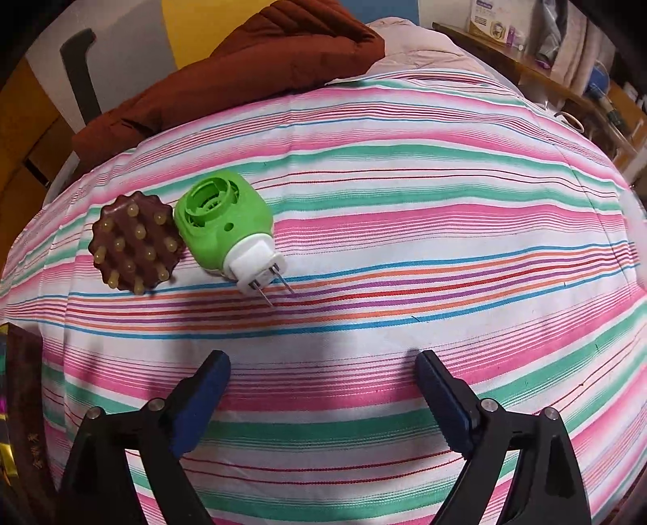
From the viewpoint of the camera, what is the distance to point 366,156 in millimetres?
165

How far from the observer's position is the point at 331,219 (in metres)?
0.147

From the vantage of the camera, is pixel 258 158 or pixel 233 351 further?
pixel 258 158

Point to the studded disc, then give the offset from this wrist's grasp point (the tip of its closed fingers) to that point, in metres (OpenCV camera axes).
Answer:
(132, 241), offset (-0.108, -0.059, -0.020)

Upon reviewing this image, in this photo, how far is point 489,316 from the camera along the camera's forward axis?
0.378ft

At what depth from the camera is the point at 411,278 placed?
0.128 metres

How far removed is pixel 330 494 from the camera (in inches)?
3.43

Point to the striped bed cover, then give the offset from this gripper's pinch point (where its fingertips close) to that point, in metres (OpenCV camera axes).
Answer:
(404, 226), offset (0.048, -0.070, 0.012)

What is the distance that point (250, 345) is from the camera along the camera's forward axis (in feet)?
0.397

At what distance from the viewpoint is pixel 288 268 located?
13.6 cm

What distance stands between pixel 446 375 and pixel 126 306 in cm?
19.5

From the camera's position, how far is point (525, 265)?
0.122 meters

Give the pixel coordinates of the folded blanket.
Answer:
[251, 69]

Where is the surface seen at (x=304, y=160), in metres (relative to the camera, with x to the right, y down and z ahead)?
(-0.013, -0.090, 0.168)

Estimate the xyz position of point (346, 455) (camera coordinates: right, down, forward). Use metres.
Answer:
(0.011, 0.082, 0.096)

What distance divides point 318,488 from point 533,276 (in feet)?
0.578

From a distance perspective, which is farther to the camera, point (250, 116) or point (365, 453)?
point (250, 116)

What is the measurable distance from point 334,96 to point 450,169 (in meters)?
0.145

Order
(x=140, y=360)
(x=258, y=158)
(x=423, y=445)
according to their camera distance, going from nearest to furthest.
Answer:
(x=423, y=445)
(x=140, y=360)
(x=258, y=158)

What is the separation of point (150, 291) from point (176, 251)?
0.036 metres
